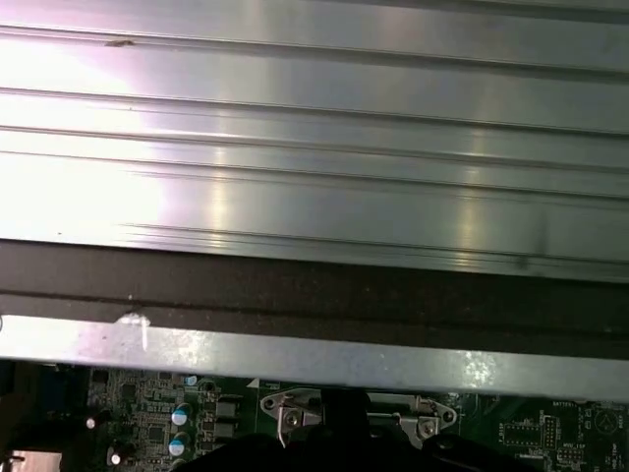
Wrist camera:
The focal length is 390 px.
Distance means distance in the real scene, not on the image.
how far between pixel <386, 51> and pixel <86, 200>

The distance from pixel <386, 51> to pixel <86, 200> is 20.6 cm.

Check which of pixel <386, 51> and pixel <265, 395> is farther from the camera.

For pixel <386, 51> versus pixel <265, 395>, the deeper object is pixel <386, 51>.

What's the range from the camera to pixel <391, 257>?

Pixel <391, 257> sits 23.1 cm from the camera.

